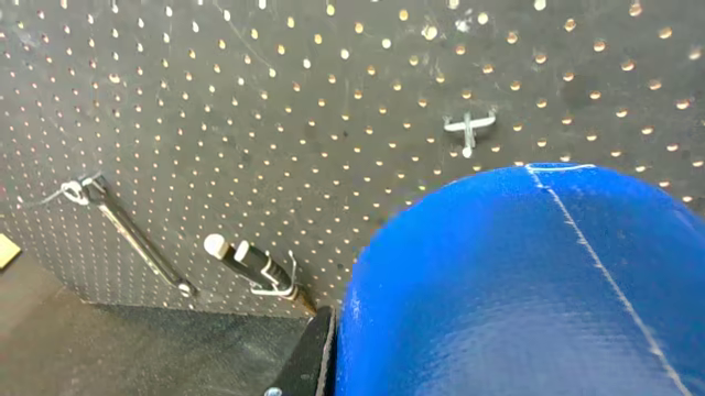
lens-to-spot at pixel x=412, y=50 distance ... 19.6 centimetres.
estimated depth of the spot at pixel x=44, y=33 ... 25.7 centimetres.
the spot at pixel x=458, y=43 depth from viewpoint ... 18.7 centimetres.
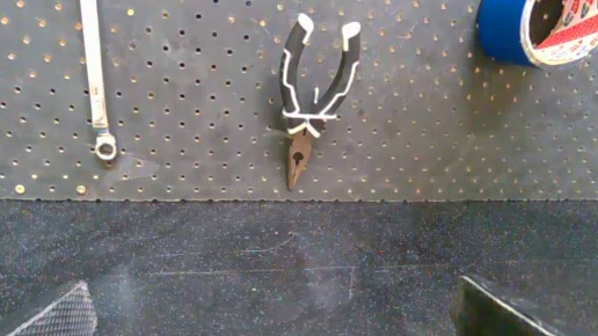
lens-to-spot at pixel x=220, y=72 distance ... 31.3 centimetres.
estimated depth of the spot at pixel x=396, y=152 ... 38.9 centimetres.
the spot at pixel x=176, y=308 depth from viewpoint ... 25.8 centimetres.
